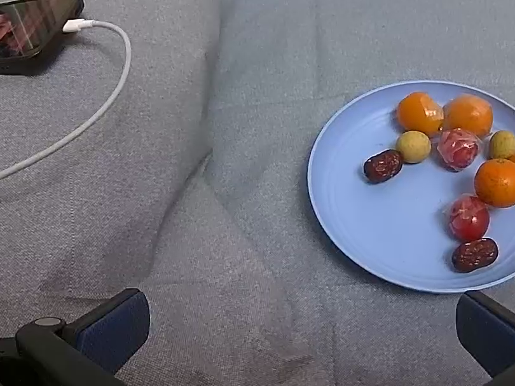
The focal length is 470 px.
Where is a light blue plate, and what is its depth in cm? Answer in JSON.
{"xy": [388, 226], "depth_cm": 34.9}
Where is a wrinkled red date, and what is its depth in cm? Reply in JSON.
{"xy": [381, 166], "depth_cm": 36.3}
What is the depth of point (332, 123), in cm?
38.7
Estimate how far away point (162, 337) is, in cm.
24.2
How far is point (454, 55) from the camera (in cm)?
46.0
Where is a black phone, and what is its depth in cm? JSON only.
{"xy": [10, 37], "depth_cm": 28.0}
